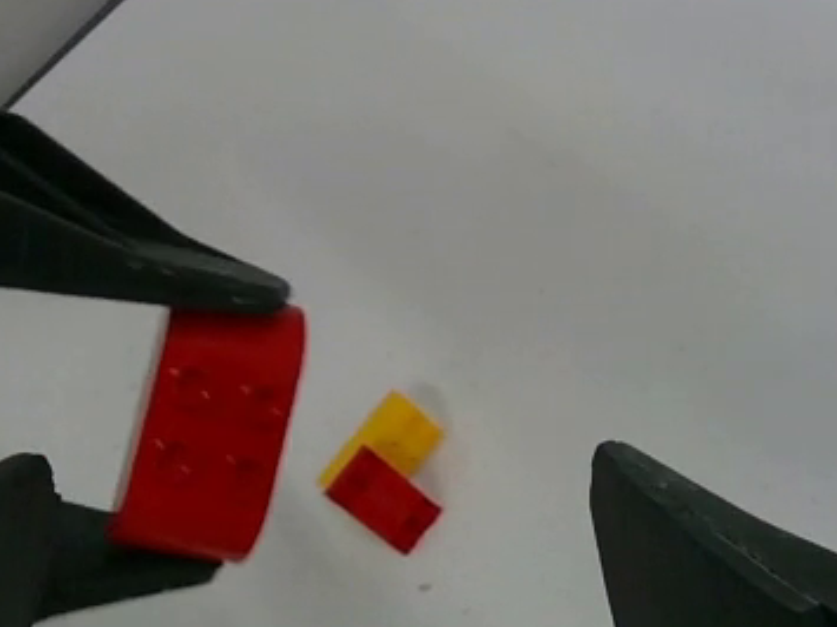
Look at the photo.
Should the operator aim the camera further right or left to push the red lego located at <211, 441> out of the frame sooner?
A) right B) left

A) right

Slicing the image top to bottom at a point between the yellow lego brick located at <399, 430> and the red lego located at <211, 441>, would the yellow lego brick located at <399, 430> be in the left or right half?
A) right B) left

A) right

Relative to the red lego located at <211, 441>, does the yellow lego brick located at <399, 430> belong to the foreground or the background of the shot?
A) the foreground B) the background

B) the background

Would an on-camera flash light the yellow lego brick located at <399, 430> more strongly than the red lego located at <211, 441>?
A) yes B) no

B) no

